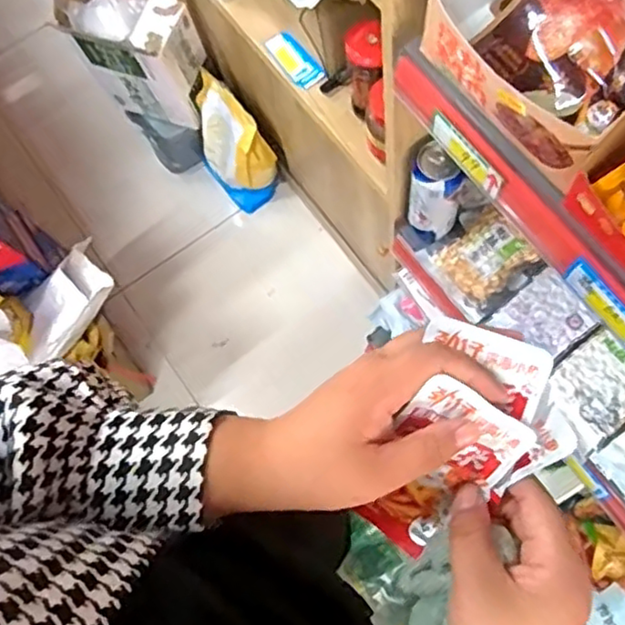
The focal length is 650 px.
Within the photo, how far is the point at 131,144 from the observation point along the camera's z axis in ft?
5.883

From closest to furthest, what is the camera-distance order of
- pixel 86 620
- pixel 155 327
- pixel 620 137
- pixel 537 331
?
1. pixel 86 620
2. pixel 620 137
3. pixel 537 331
4. pixel 155 327

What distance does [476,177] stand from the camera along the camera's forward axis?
0.546 metres

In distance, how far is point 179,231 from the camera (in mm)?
1599

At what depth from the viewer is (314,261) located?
1497mm

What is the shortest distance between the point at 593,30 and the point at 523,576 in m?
0.423

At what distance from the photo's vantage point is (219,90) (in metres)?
1.411

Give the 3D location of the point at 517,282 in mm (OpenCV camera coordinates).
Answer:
(277, -39, 859)

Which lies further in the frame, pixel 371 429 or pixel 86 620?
pixel 371 429

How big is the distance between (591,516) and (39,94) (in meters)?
1.704

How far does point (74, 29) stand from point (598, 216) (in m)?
1.165

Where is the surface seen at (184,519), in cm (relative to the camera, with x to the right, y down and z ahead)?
(-6.6, 10.9, 34.5)

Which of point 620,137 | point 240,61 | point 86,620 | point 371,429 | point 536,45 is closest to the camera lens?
point 86,620

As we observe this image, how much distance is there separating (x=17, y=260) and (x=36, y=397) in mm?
991

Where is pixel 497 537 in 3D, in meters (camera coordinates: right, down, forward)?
(0.100, 0.122, 0.342)

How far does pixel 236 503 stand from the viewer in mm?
345

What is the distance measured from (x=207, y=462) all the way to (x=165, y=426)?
33mm

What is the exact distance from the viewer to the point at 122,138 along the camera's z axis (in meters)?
1.815

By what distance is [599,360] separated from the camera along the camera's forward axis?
2.620 feet

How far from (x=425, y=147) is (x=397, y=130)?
0.151ft

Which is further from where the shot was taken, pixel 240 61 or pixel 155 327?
pixel 155 327

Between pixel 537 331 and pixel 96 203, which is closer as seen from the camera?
pixel 537 331

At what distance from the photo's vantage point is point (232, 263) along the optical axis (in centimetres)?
155.6
